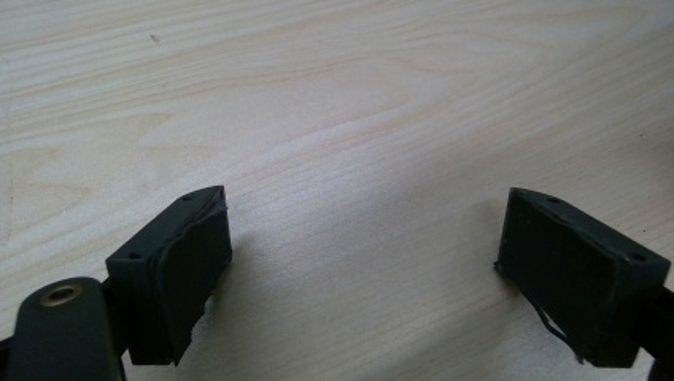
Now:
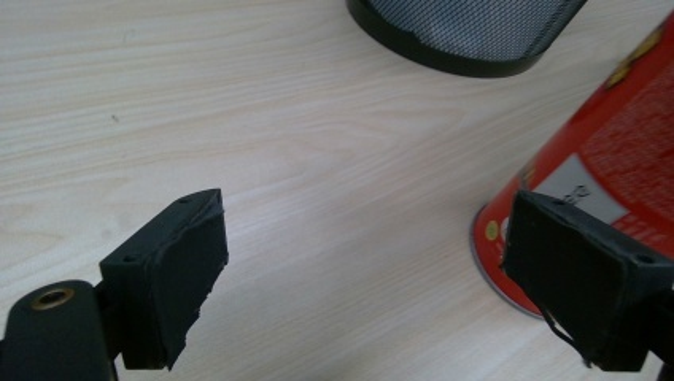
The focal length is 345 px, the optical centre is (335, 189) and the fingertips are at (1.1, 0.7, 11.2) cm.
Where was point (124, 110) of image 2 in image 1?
[166, 27]
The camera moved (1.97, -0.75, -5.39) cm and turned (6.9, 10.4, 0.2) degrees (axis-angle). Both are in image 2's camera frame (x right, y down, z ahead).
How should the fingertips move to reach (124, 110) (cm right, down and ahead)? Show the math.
Match in image 1: (166, 27)
Lens distortion: small
Without the rotation = (166, 27) rotated by (-6.9, -10.4, -0.2) degrees = (91, 61)
Disparity in y = 61 - 110 = -49 px
Pixels from centre = 61 - 189 = -128 px
Depth = (focal length × move down - pixels from centre × move ahead) / disparity = (345 × (-0.75) - (-128) × (-5.39)) / (-49) = (-258.75 - 689.92) / (-49) = -948.67 / (-49) = 19.4 cm
Right of the camera = (x - centre x) × depth / focal length = (124 - 335) × 19.4 / 345 = -11.9 cm
Down from the camera = (y - centre y) × depth / focal length = (110 - 189) × 19.4 / 345 = -4.4 cm
Offset = (right, down, depth) - fingertips = (-11.9, -4.4, 19.4) - (1.1, 0.7, 11.2) = (-13.0, -5.1, 8.2) cm
Would closing now pinch that exact spot? no
